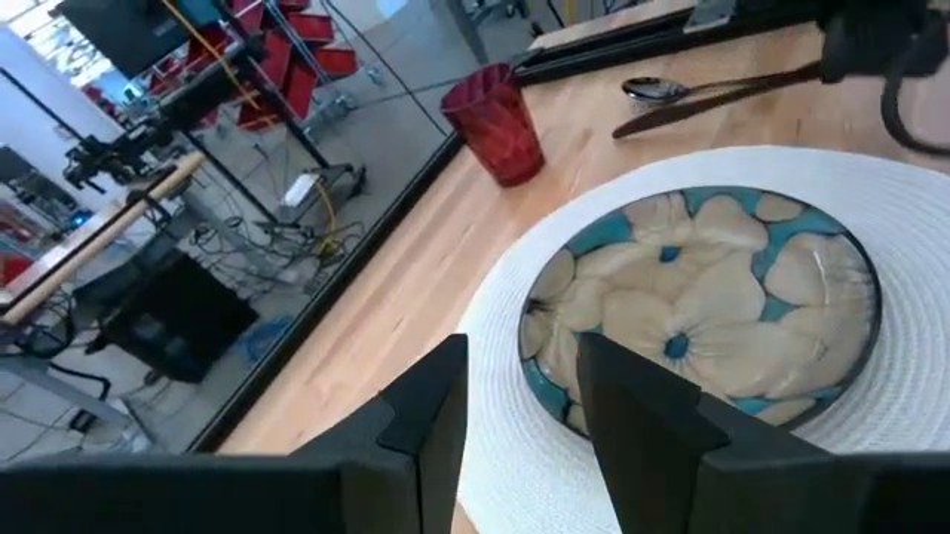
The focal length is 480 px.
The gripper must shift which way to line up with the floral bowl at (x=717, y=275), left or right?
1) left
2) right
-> 2
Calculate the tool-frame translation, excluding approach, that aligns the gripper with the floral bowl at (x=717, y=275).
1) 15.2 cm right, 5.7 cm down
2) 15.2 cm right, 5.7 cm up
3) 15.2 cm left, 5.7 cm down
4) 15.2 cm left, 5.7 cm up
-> 1
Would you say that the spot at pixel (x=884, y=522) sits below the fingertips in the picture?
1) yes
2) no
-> 1
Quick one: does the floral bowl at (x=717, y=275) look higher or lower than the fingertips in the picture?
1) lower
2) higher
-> 2
